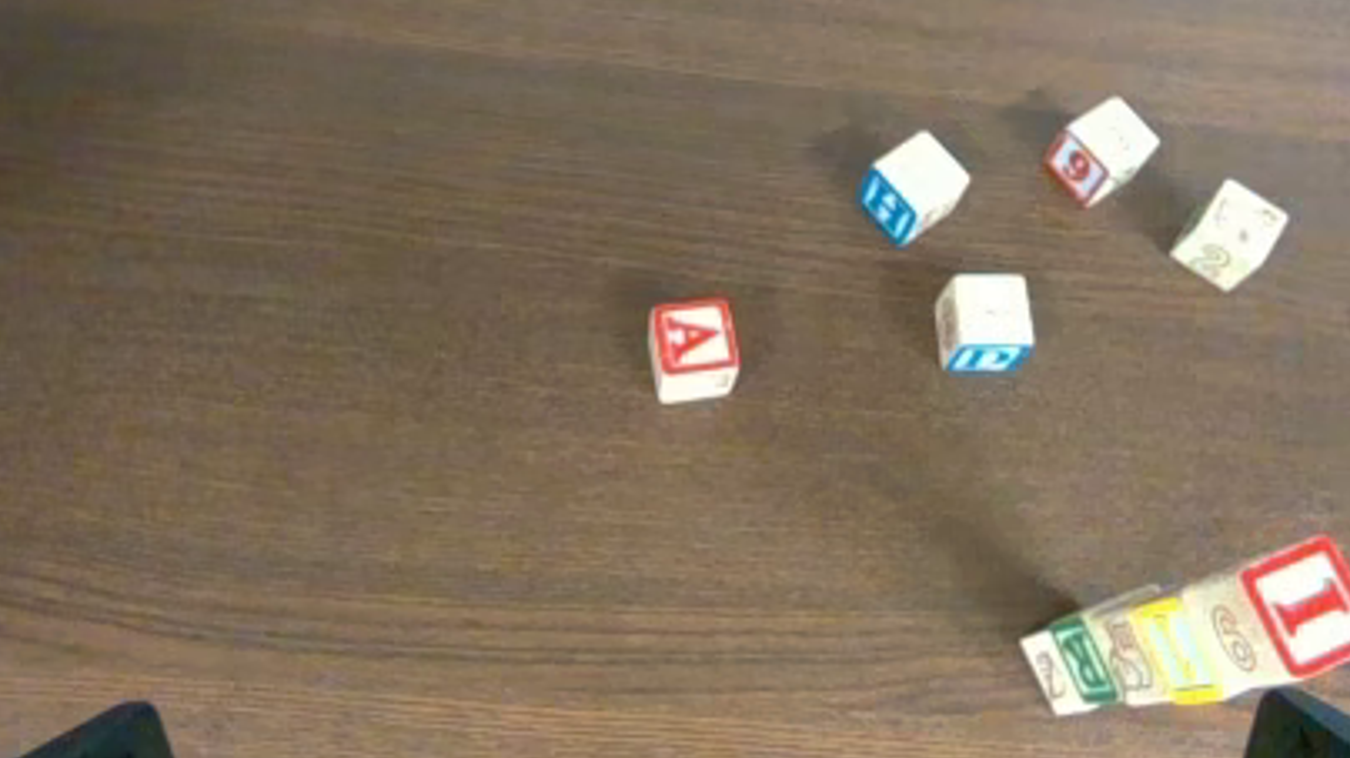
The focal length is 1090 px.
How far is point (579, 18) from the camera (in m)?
0.505
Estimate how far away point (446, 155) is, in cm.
47.2
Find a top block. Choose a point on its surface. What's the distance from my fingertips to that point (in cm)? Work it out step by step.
Where the fingertips would meet: pixel (707, 757), depth ≈ 9.5 cm
Top block: pixel (920, 181), depth ≈ 45.2 cm
Forward = object depth - fingertip depth = 45.2 - 9.5 = 35.7 cm
Right of the fingertips ≈ 8.5 cm
Down from the fingertips ≈ -11.4 cm
Distance = √(forward² + right² + down²) = √(35.7² + 8.5² + (-11.4)²) = 38.4 cm
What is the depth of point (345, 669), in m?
0.391
